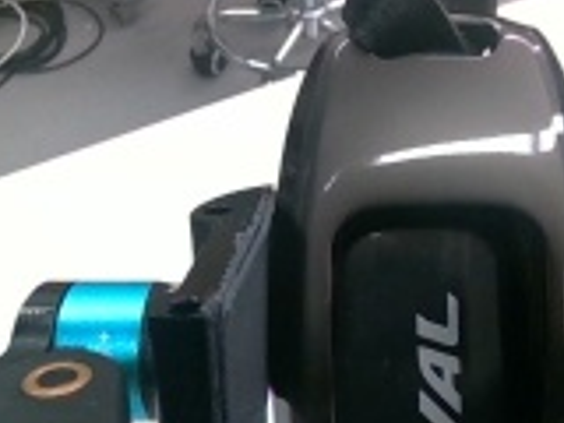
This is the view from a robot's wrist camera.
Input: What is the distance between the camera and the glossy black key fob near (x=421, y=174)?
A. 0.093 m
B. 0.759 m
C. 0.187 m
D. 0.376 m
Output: A. 0.093 m
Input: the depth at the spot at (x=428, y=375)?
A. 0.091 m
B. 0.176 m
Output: A. 0.091 m
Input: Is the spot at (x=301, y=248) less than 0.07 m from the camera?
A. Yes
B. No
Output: B. No
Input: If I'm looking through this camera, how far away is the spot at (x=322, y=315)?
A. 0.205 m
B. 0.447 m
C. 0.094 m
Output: C. 0.094 m
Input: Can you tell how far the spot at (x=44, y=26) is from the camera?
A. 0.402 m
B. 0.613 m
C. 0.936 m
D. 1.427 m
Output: D. 1.427 m
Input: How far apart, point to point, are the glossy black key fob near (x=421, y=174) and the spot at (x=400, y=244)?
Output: 0.009 m
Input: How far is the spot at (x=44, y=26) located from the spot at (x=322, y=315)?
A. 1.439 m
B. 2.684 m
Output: A. 1.439 m
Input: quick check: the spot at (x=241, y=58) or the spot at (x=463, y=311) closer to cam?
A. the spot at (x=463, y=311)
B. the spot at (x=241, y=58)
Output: A. the spot at (x=463, y=311)
